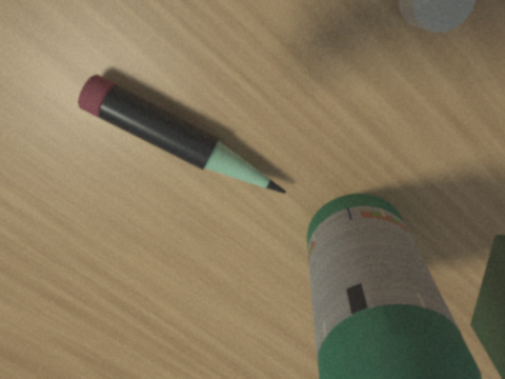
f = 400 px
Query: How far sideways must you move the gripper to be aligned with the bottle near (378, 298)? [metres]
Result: Approximately 0.047 metres right.
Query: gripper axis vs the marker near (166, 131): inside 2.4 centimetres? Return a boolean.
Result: false
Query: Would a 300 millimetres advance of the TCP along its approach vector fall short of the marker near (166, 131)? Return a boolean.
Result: false
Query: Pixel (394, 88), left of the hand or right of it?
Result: Right, as far as I can tell.
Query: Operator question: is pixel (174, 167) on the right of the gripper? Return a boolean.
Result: false
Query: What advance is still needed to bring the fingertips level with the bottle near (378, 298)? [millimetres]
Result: About 50 millimetres along the axis.
